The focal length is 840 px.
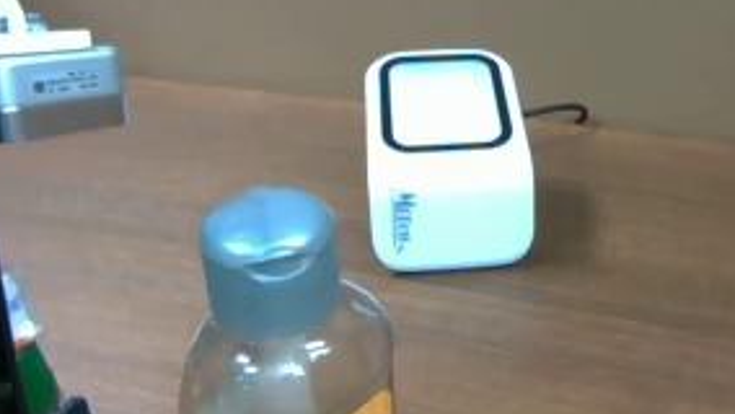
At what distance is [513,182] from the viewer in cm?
44.7

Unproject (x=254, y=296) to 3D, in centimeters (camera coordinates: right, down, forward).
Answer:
(-2.4, 2.0, 19.6)

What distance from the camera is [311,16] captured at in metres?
0.680

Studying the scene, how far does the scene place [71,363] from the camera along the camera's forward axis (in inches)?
16.93

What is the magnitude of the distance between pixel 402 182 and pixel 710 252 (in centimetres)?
18.2

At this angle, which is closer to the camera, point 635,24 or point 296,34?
point 635,24

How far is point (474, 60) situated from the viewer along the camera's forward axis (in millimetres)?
509

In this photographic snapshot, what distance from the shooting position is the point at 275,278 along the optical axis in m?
0.194

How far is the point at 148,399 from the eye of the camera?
15.82 inches

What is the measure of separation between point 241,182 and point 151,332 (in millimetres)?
159

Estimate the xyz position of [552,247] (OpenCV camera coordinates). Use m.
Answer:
(0.108, 0.023, 0.482)

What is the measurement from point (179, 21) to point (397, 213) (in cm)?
36.6

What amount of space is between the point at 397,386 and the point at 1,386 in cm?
19.1

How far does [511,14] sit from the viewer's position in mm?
611

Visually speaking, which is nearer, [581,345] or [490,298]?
[581,345]

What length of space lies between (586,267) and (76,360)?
0.858 ft

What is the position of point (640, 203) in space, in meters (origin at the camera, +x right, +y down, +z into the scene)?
(0.173, -0.002, 0.515)

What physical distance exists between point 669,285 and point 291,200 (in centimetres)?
29.9

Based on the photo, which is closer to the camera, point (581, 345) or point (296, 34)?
point (581, 345)

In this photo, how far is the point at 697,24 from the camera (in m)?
0.558

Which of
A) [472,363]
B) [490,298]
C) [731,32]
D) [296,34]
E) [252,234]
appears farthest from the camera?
[296,34]

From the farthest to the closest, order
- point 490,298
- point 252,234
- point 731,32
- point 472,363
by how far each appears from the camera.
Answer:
point 731,32, point 490,298, point 472,363, point 252,234

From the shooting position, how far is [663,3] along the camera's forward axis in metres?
0.560
